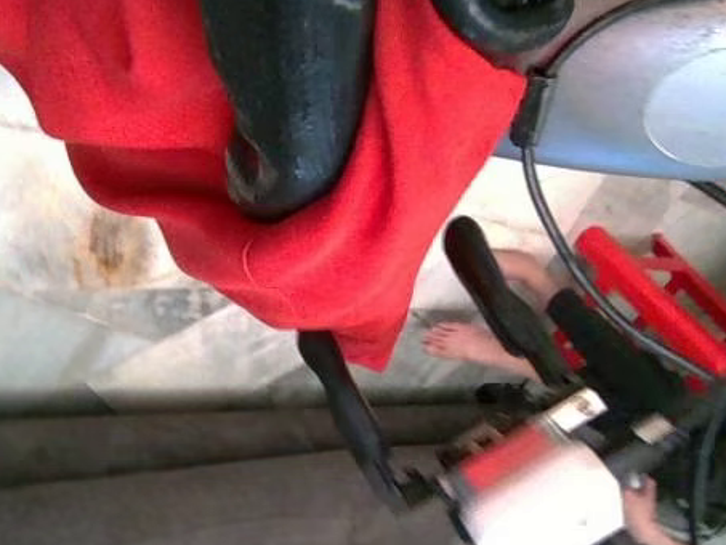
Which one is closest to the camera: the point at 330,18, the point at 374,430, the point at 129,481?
the point at 330,18

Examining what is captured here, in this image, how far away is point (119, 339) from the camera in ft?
3.514

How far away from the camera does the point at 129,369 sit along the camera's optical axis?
1.130 meters

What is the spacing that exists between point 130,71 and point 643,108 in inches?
9.26

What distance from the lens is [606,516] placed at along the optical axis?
191mm

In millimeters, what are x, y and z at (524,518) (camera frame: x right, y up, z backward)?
(46, -70, -187)

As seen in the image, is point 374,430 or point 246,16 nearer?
point 246,16

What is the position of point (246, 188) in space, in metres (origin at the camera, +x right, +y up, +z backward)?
(-0.014, 0.010, -0.076)

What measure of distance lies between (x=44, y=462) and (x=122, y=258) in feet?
1.082

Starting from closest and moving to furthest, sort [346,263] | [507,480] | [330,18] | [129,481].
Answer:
1. [330,18]
2. [346,263]
3. [507,480]
4. [129,481]

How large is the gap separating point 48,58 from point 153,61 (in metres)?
0.021

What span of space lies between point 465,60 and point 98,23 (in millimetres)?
47

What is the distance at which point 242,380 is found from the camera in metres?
1.309

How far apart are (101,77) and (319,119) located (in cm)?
3.6

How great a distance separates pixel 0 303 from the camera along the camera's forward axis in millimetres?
913

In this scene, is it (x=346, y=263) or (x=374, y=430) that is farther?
(x=374, y=430)

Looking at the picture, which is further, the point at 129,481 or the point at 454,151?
the point at 129,481

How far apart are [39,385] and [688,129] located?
1076 mm

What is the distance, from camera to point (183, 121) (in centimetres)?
8.3

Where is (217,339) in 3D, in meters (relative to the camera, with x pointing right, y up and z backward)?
(-0.276, -0.126, -1.188)

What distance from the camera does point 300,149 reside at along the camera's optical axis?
0.065 meters

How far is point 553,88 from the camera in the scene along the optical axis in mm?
262

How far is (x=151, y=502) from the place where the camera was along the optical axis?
3.082ft
